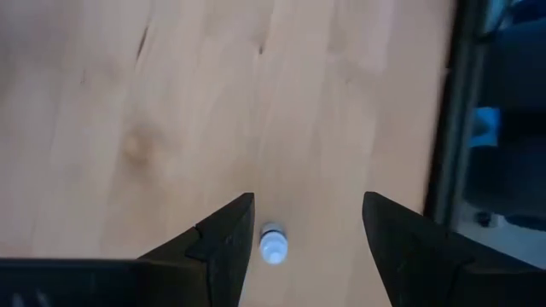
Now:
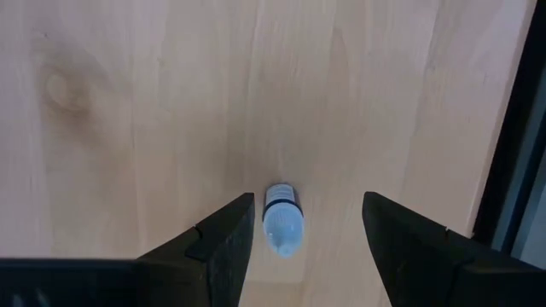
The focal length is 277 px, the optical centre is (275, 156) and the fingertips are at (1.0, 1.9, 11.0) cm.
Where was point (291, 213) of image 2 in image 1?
[279, 239]
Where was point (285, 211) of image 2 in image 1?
[275, 238]
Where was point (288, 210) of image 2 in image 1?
[277, 237]
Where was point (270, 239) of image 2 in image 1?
[263, 256]
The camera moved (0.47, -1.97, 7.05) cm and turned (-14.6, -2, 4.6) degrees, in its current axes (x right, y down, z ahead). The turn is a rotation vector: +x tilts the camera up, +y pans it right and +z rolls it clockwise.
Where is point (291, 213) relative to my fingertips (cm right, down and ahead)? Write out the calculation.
Same point in image 1: (279, 239)
Lens distortion: small
Corrected for the turn = (279, 239) rotated by (14.6, 2, -4.6) degrees = (292, 165)
Disparity in y = 165 - 213 = -48 px
Pixels from centre = 165 - 156 = 9 px
Depth = (focal length * move down - pixels from centre * move ahead) / disparity = (277 * (-1.97) - 9 * 7.05) / (-48) = (-545.69 - 63.45) / (-48) = -609.14 / (-48) = 12.7 cm
Right of the camera = (x - centre x) * depth / focal length = (291 - 275) * 12.7 / 277 = 0.7 cm
Down from the camera = (y - centre y) * depth / focal length = (213 - 156) * 12.7 / 277 = 2.6 cm
Offset = (right, down, depth) - fingertips = (0.7, 2.6, 12.7) - (1.0, 1.9, 11.0) = (-0.3, 0.7, 1.7) cm
Between the fingers? maybe
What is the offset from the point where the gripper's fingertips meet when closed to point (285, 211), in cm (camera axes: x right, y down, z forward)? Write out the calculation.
Same point in image 1: (275, 238)
Lens distortion: small
Corrected for the turn = (275, 238) rotated by (14.6, 2, -4.6) degrees = (288, 165)
Disparity in y = 165 - 211 = -46 px
Pixels from centre = 165 - 156 = 9 px
Depth = (focal length * move down - pixels from centre * move ahead) / disparity = (277 * (-1.97) - 9 * 7.05) / (-46) = (-545.69 - 63.45) / (-46) = -609.14 / (-46) = 13.2 cm
Right of the camera = (x - centre x) * depth / focal length = (285 - 275) * 13.2 / 277 = 0.5 cm
Down from the camera = (y - centre y) * depth / focal length = (211 - 156) * 13.2 / 277 = 2.6 cm
Offset = (right, down, depth) - fingertips = (0.5, 2.6, 13.2) - (1.0, 1.9, 11.0) = (-0.5, 0.7, 2.2) cm
Between the fingers? no
